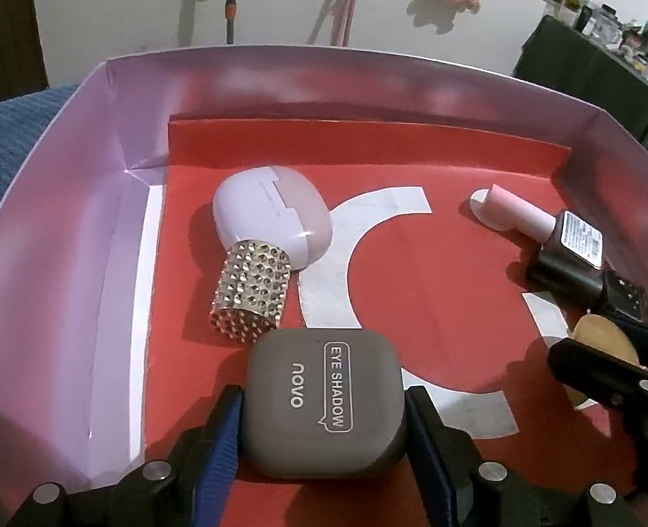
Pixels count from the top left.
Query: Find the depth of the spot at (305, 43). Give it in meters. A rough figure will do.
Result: 1.19 m
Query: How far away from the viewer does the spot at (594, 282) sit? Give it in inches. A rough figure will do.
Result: 6 in
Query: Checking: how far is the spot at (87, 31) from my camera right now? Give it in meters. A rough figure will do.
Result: 0.97 m
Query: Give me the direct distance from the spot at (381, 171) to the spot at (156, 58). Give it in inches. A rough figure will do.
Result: 5 in
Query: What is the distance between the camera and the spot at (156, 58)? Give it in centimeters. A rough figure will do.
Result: 15 cm
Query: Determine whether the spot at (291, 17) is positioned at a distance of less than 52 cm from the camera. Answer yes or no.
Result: no
